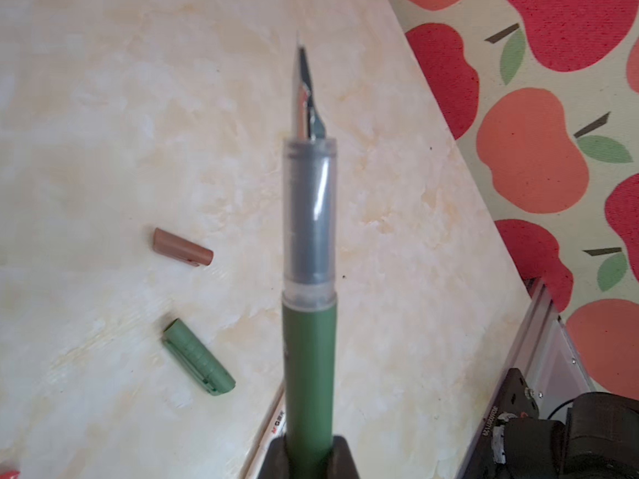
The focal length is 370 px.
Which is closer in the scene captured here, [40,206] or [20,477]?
[20,477]

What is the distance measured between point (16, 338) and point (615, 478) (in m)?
0.455

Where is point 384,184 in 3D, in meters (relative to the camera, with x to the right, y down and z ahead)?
(0.076, -0.060, 0.436)

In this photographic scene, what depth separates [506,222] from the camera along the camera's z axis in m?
0.653

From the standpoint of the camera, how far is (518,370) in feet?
1.634

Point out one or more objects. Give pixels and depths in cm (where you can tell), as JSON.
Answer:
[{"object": "maroon-brown cap", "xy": [182, 247], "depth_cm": 24.9}, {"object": "white pen", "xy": [263, 449]}, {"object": "dark green pen", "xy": [307, 366], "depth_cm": 7.7}, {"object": "green cap", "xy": [198, 358], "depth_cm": 23.7}]

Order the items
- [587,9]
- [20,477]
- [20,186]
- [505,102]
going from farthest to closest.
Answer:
[505,102] > [587,9] > [20,186] > [20,477]

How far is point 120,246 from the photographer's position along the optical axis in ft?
0.770

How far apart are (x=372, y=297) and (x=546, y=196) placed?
1.311 feet

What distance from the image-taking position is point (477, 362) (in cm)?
46.1

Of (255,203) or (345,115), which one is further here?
(345,115)

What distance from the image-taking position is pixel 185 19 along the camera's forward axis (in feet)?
1.036

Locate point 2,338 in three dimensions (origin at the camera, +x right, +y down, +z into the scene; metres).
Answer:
(-0.165, 0.048, 0.186)

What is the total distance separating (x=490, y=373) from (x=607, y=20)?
0.444 meters

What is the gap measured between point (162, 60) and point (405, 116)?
326mm

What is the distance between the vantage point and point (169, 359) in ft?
0.772

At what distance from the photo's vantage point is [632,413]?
0.349 meters

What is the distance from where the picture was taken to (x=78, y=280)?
0.215m
